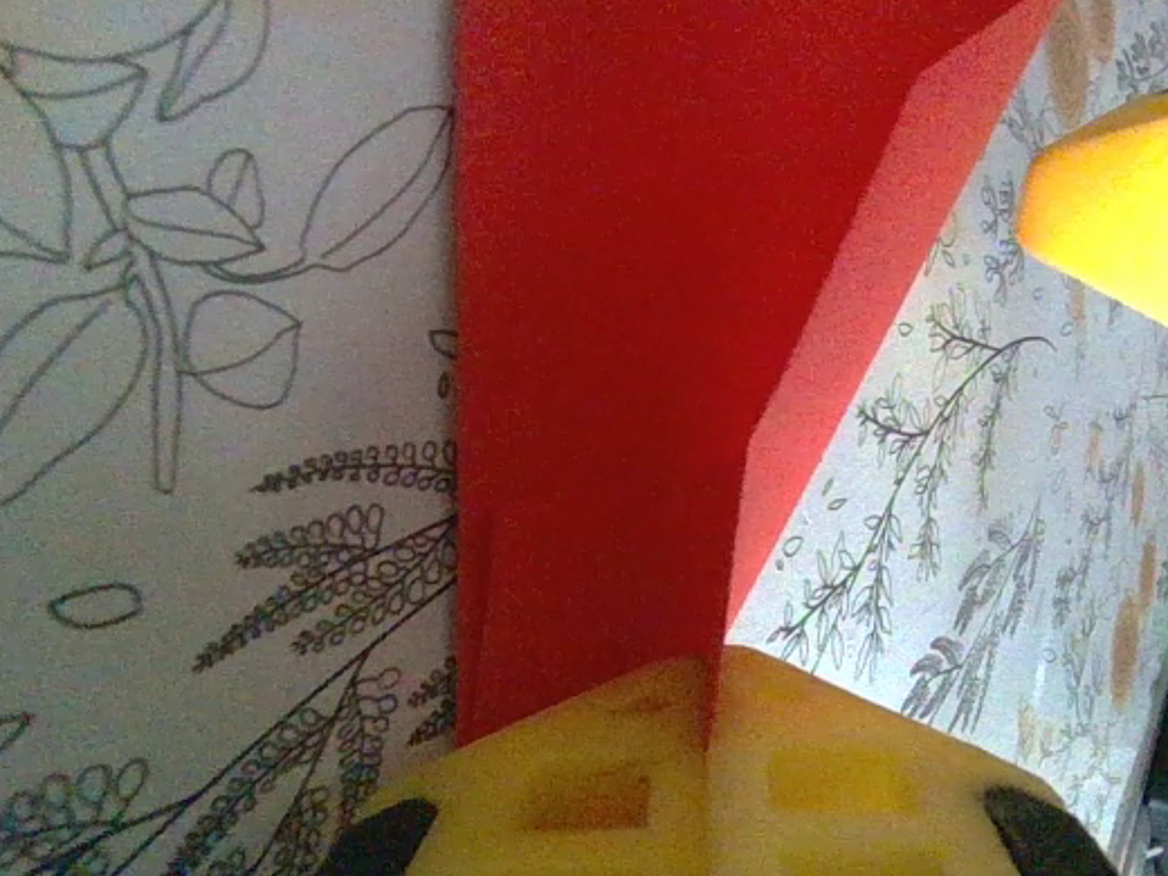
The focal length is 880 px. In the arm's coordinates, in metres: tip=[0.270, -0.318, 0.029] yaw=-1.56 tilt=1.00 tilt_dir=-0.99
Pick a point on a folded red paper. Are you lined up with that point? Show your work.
Folded red paper: pixel (618, 241)
Spot straight below the gripper: (616, 670)
Error right in the image ≈ -0.010 m
Error up in the image ≈ 0.048 m
Image right, in the arm's axes = (cos(yaw), sin(yaw)) = (cos(-1.56), sin(-1.56)) = (0.011, -1.000)
Image up, in the arm's axes = (-sin(yaw), cos(yaw)) = (1.000, 0.011)
Move = error right × image right + error up × image up = -0.010 × (0.011, -1.000) + 0.048 × (1.000, 0.011) = (0.048, 0.011) m
Goal = tip + move = (0.270, -0.318) + (0.048, 0.011) = (0.318, -0.307) m
Length of the move = √(0.048² + 0.011²) = 0.049 m
Lined up (within 0.02 m)? 0.049 ≥ 0.02, so no
